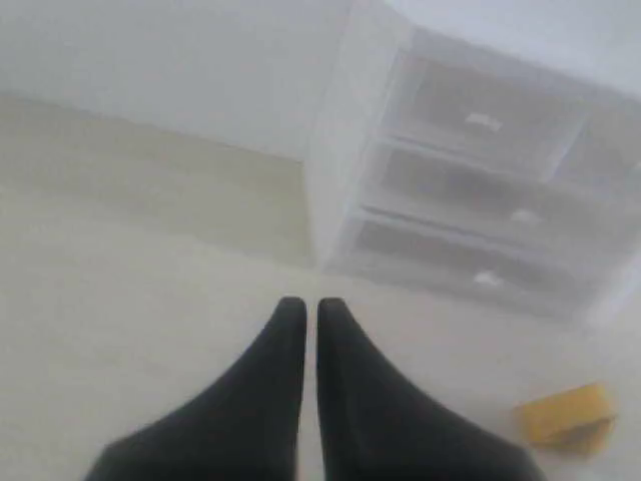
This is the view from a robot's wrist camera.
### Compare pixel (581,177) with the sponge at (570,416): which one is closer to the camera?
the sponge at (570,416)

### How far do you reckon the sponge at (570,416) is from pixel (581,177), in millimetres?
roughly 226 millimetres

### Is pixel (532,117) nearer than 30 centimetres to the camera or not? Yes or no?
no

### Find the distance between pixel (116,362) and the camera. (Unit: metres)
roughly 0.338 metres

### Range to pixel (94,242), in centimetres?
roughly 43.9 centimetres

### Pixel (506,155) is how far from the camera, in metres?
roughly 0.468 metres

